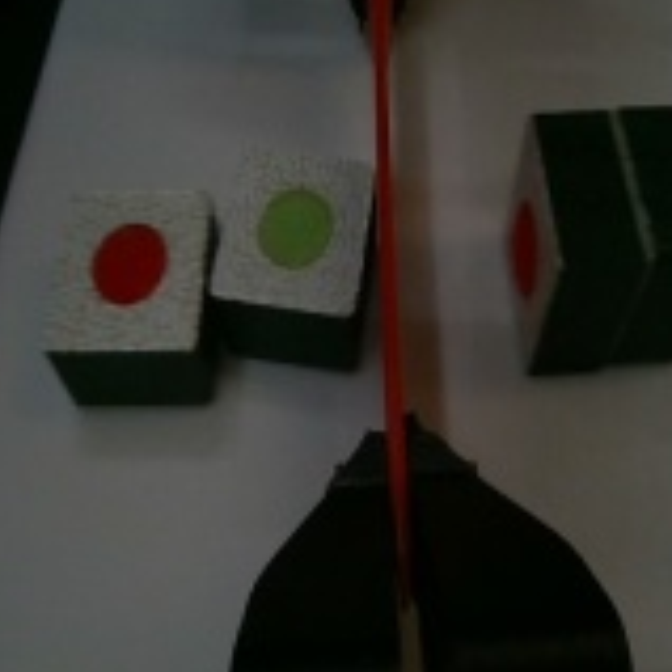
What's the camera depth reading for the point at x=614, y=6 (cm)?
20.3 centimetres
In this picture, how far from the camera is the dark green sushi blocks located at x=636, y=238 (cm)?
13.6 centimetres
How far do you reckon the dark green sushi blocks located at x=636, y=238 is from the point at x=467, y=162 (cm)?
6.0 centimetres
Order the point at x=467, y=162 and the point at x=120, y=644 by distance to the camera: which is closest?
The point at x=120, y=644
